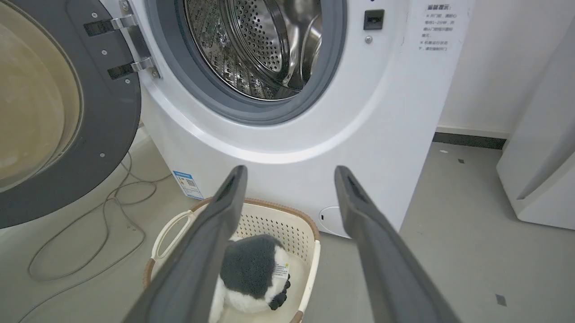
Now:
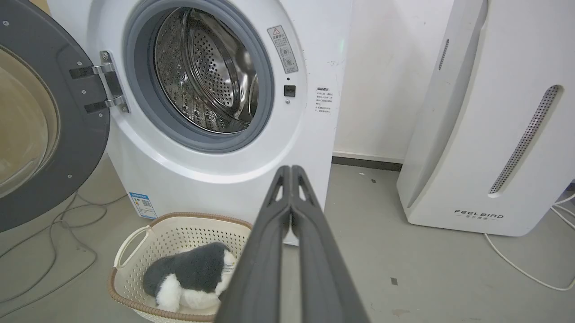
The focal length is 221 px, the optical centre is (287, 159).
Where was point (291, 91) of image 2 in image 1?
[375, 21]
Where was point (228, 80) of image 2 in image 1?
[275, 40]
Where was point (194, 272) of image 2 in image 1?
[239, 272]
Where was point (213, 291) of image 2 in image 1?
[262, 298]
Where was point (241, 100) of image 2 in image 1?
[291, 64]
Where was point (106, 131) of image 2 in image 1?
[137, 102]
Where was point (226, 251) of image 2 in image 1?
[277, 247]
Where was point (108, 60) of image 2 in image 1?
[130, 11]
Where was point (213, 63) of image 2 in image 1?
[257, 18]
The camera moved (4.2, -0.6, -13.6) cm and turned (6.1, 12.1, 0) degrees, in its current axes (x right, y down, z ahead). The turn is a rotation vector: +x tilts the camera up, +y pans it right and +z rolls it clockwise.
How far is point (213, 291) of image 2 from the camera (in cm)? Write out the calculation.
Same point in image 1: (262, 298)
Lens distortion: small
Corrected for the turn = (262, 298) rotated by (-6.1, -12.1, 0) degrees = (209, 342)
Parallax in y = 342 - 291 = 51 px
Pixels from centre = 342 - 159 = 183 px
Depth = (focal length * move down - pixels from centre * move ahead) / parallax = (221 * (-0.6) - 183 * (-13.6)) / 51 = (-132.6 - (-2488.8)) / 51 = 2356.2 / 51 = 46.2 cm
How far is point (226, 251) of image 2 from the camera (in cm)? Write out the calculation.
Same point in image 1: (277, 247)
Lens distortion: small
Corrected for the turn = (277, 247) rotated by (-6.1, -12.1, 0) degrees = (227, 279)
Parallax in y = 279 - 251 = 28 px
Pixels from centre = 279 - 159 = 120 px
Depth = (focal length * move down - pixels from centre * move ahead) / parallax = (221 * (-0.6) - 120 * (-13.6)) / 28 = (-132.6 - (-1632)) / 28 = 1499.4 / 28 = 53.6 cm
